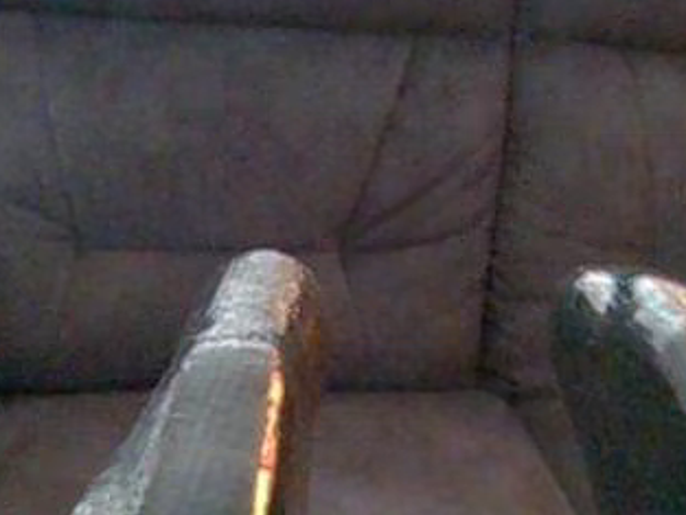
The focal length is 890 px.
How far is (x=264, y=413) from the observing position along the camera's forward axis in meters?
0.07

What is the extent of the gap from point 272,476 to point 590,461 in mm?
43

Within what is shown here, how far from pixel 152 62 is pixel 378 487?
1.225 ft

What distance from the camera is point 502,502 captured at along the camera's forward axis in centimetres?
63.9

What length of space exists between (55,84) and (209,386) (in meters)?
0.68

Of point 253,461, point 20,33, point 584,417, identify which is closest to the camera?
point 253,461

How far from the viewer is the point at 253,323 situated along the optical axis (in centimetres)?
7.7

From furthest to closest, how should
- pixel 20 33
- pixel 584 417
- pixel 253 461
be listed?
pixel 20 33, pixel 584 417, pixel 253 461

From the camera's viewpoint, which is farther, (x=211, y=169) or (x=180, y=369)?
(x=211, y=169)

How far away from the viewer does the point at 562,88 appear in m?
0.78

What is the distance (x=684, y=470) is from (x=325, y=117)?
67.7cm

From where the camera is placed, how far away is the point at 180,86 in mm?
706

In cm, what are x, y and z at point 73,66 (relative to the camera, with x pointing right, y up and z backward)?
(-21.4, 15.2, -69.4)

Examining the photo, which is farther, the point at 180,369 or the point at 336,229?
the point at 336,229

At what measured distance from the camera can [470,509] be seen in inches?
24.52

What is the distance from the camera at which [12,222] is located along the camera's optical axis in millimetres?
689

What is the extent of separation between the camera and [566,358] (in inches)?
3.87

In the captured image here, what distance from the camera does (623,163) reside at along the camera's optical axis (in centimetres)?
78.3

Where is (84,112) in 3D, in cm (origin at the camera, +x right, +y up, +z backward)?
(-20.5, 11.5, -69.3)

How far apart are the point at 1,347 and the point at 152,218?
162 mm

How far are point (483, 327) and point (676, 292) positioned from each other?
2.369 feet

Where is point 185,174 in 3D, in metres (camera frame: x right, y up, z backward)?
(-0.127, 0.068, -0.708)

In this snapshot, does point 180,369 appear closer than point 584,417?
Yes
